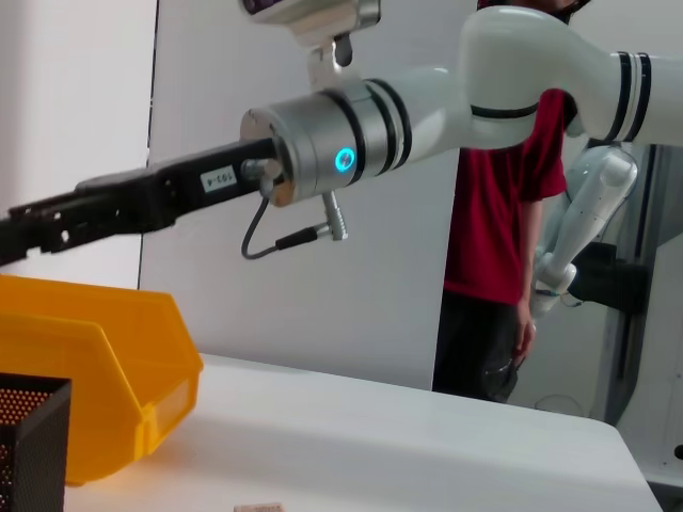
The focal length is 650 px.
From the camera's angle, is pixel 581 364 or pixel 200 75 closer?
pixel 200 75

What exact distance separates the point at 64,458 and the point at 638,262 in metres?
1.914

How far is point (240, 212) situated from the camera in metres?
0.855

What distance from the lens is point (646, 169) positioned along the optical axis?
6.421 feet

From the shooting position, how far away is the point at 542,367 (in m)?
2.249

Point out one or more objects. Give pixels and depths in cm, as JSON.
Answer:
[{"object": "pen holder", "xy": [27, 437], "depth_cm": 29.8}]

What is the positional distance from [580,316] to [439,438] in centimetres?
173.0

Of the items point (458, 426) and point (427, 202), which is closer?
point (458, 426)

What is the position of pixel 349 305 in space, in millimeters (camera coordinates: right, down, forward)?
(20, 61, 844)

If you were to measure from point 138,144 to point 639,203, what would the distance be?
162.3 centimetres

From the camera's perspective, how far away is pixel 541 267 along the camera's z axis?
1.899 m

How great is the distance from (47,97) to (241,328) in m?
0.368

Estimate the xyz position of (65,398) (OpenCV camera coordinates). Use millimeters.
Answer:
(-141, 73, 345)

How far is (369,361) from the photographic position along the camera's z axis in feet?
2.778

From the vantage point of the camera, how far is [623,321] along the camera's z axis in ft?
6.500

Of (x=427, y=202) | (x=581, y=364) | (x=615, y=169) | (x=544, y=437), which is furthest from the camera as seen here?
(x=581, y=364)

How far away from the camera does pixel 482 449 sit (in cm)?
61.5

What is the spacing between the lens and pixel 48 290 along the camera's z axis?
1.867ft
